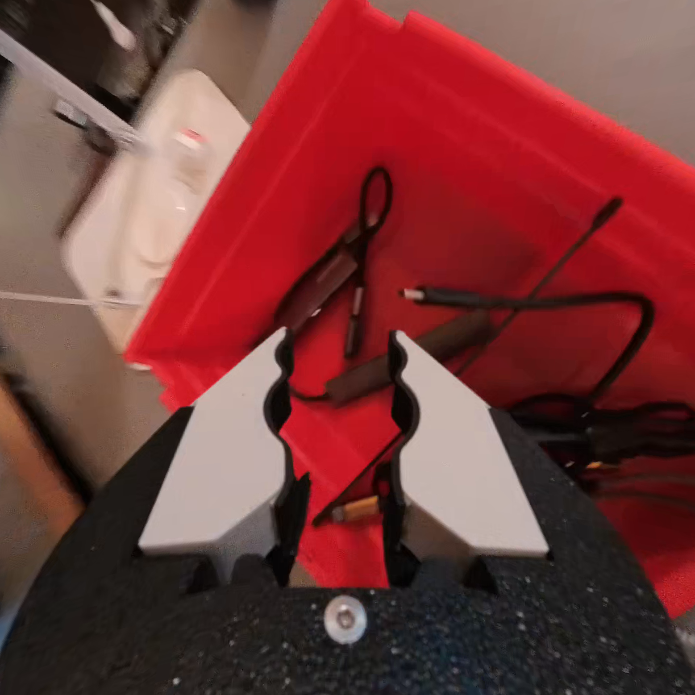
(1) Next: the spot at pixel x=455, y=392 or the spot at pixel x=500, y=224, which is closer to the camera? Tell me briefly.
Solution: It's the spot at pixel x=455, y=392.
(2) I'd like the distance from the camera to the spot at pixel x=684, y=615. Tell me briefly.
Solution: Approximately 20.2 cm.
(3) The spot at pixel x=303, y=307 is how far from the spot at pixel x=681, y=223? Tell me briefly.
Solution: 19.8 cm
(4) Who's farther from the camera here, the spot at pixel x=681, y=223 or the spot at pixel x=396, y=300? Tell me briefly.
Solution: The spot at pixel x=396, y=300 is deeper.
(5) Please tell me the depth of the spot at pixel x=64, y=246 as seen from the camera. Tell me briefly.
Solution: Roughly 37.0 cm.
